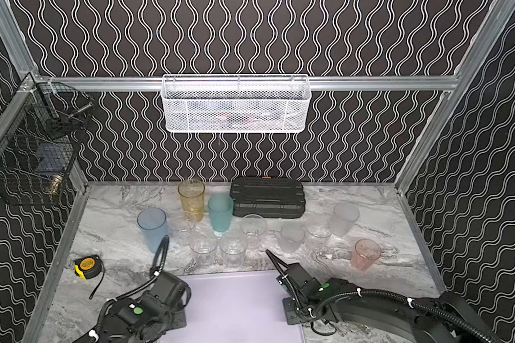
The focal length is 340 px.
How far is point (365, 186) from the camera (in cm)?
123.5
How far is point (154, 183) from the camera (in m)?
1.261
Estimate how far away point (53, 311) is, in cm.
92.7
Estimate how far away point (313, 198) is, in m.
1.188
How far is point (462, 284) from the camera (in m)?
0.932
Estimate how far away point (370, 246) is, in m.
0.997
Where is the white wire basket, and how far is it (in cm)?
(225, 104), 61.5 cm
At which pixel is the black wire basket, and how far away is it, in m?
(30, 154), 0.952 m
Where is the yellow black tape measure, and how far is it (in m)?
(87, 266), 0.975 m
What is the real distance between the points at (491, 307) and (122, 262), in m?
0.994
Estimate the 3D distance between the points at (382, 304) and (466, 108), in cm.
73.0
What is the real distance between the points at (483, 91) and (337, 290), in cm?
69.3
